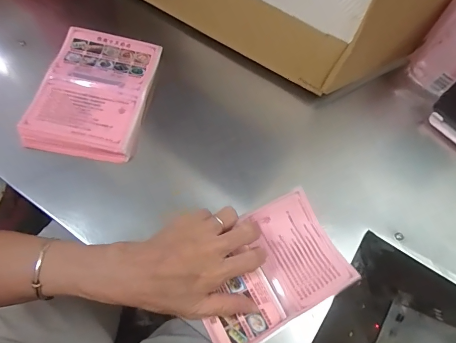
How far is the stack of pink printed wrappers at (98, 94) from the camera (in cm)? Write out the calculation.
Edge pixels: (105, 32), (69, 155)
Real size ≈ 15.9 cm
Apparent size = √((105 − 69)² + (155 − 32)²) = 128 px
Focal length ≈ 340 px
Distance from the camera = focal length × real size ÷ apparent size = 340 × 15.9 ÷ 128 = 42.2 cm
